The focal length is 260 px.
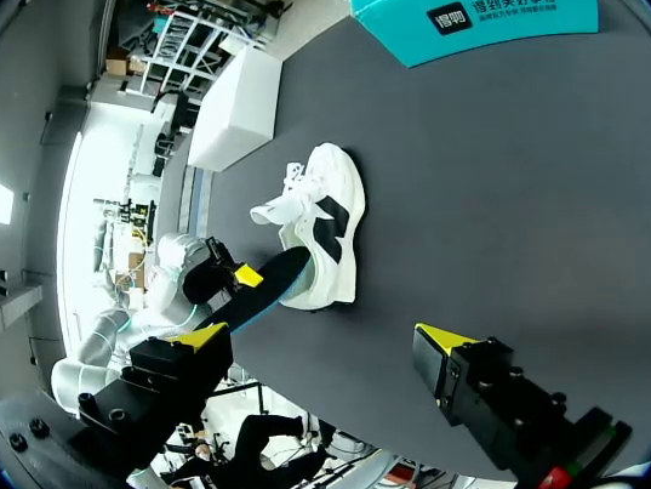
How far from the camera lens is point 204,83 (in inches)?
142.52

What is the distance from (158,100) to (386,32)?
13.448ft

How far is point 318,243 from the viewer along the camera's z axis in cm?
38.0

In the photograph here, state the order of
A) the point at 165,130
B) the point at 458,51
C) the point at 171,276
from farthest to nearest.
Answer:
the point at 165,130
the point at 171,276
the point at 458,51

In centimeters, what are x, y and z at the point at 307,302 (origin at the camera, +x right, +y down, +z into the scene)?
(-2.8, 8.9, 38.1)

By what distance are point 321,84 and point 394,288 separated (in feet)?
1.593

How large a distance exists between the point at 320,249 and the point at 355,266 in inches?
2.90

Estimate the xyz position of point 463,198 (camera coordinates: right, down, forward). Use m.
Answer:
(0.187, -0.061, 0.305)

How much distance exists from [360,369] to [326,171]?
0.345m

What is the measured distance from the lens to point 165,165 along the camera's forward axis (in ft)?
10.637

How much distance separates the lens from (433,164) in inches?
13.28

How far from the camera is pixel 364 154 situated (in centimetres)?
42.9

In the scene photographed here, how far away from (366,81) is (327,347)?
52.8 cm

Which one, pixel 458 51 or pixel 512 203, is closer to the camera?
pixel 512 203

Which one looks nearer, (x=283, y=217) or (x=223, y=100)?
(x=283, y=217)

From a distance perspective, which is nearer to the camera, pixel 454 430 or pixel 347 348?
pixel 454 430

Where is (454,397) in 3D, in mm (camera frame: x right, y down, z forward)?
(43, 51, 66)

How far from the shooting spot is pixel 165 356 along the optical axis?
6.3cm

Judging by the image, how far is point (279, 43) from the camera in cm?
232.2

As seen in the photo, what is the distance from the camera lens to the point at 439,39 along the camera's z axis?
0.892 ft

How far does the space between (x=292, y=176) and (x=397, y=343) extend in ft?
1.048

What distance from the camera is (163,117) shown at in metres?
2.848

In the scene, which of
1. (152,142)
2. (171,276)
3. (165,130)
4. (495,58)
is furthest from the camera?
(152,142)
